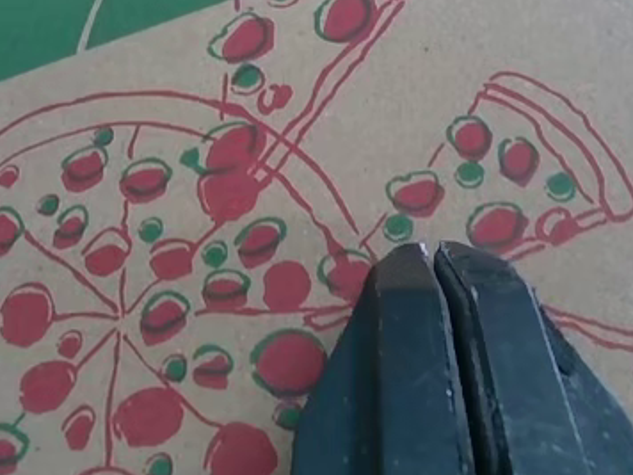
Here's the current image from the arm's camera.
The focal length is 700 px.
Report the depth value at the surface at 445,395. Report lengths in mm. No need to be exact.

About 64 mm from the camera.

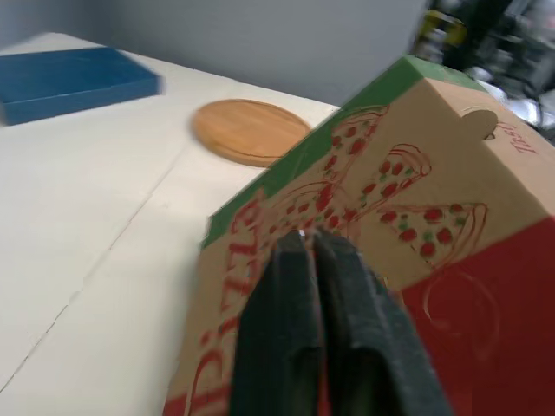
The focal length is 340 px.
Report the depth value at the surface at 238,166. Report lengths in mm. No need to be exact.

About 482 mm from the camera.

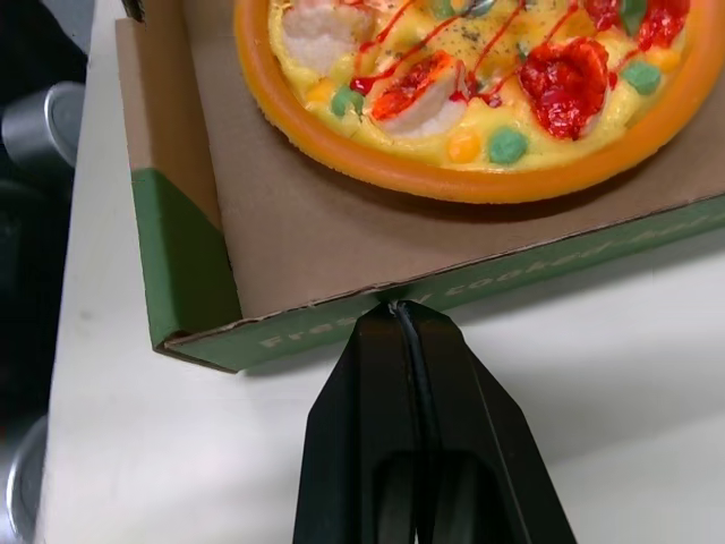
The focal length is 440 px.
Report the depth value at the surface at 78,504. Report lengths in mm. No need to be exact.

About 130 mm from the camera.

